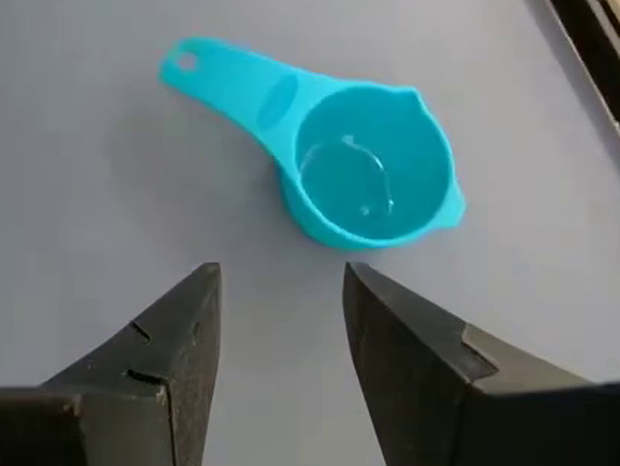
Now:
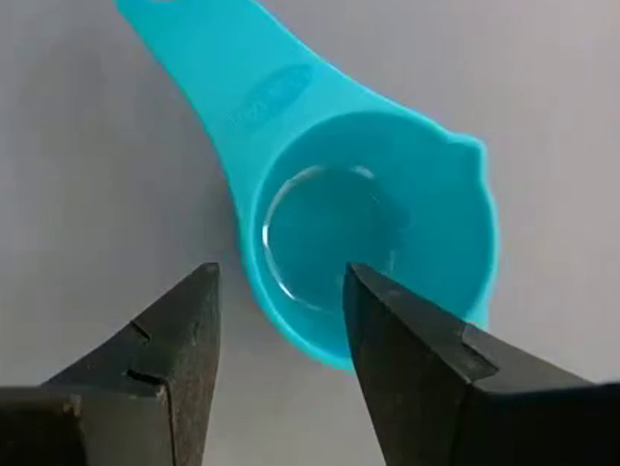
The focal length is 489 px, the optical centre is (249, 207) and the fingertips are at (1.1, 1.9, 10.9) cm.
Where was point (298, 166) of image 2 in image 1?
[308, 144]
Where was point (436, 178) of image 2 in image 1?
[395, 122]
